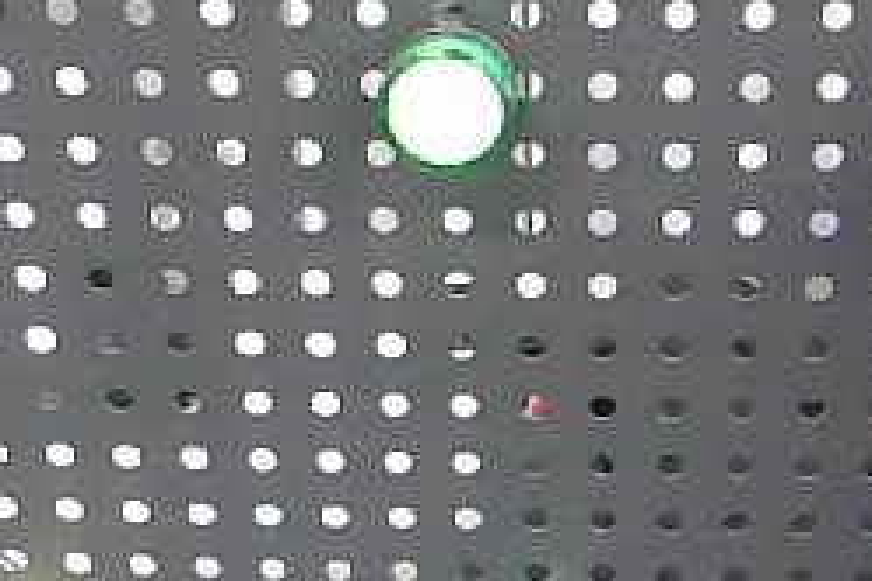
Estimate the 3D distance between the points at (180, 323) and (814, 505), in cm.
15.1
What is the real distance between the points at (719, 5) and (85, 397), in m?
0.17
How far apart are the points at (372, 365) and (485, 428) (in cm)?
3.0
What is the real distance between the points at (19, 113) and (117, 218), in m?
0.03
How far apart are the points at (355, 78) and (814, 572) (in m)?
0.16
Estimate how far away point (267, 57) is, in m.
0.36
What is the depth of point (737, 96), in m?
0.36
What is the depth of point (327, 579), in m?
0.42
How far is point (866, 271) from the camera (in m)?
0.37
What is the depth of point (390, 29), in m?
0.35
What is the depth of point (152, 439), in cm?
39.9
